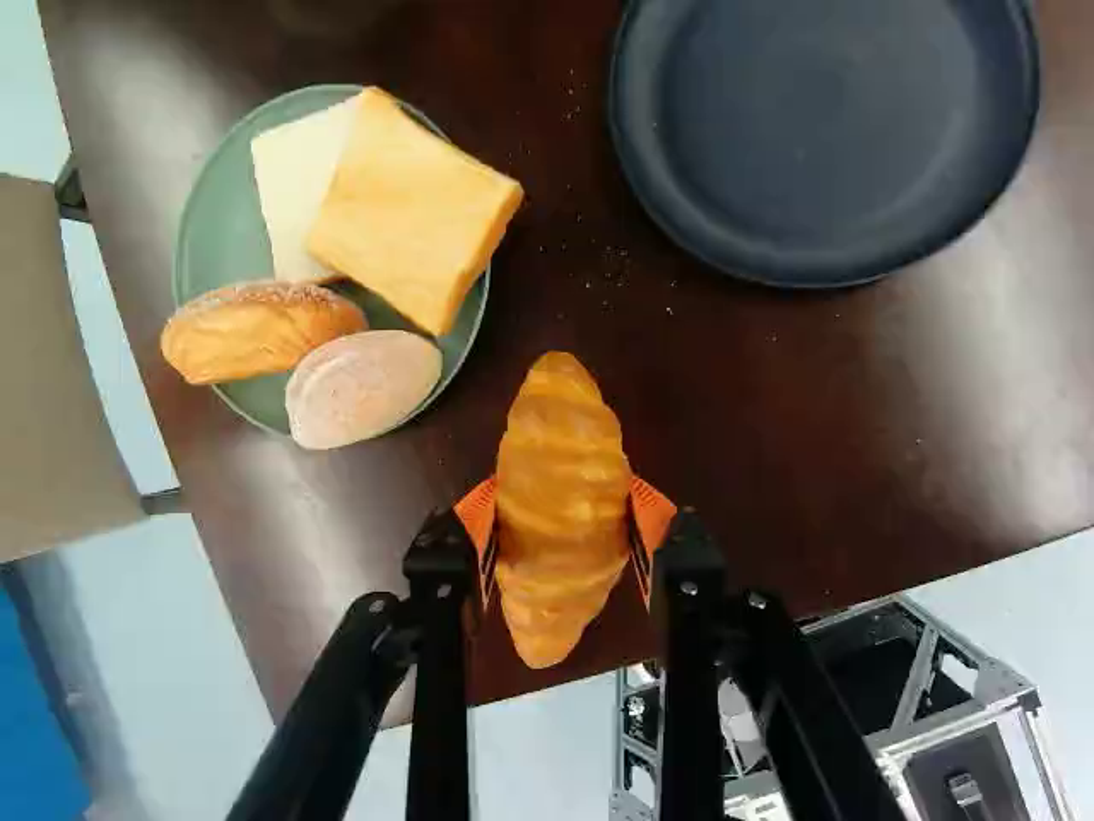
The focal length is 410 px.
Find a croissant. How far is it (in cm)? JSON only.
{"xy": [564, 471], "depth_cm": 15.8}
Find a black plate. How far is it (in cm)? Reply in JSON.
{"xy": [811, 144], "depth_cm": 25.7}
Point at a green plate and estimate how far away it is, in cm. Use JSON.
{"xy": [223, 248], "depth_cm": 31.6}
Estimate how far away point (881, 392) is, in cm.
26.6
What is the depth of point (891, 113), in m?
0.249
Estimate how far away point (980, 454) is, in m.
0.260
